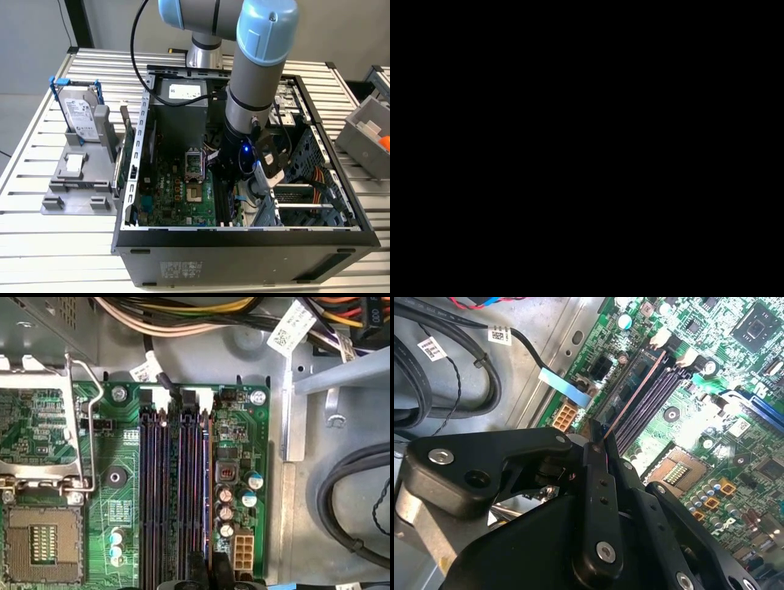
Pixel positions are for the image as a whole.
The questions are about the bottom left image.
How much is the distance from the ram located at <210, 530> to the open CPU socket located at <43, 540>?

Roughly 0.088 meters

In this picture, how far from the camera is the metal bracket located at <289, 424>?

Roughly 0.189 meters

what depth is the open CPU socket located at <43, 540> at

Roughly 0.178 meters

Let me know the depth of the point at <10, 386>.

Roughly 0.154 meters

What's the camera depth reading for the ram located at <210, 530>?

Roughly 0.172 meters

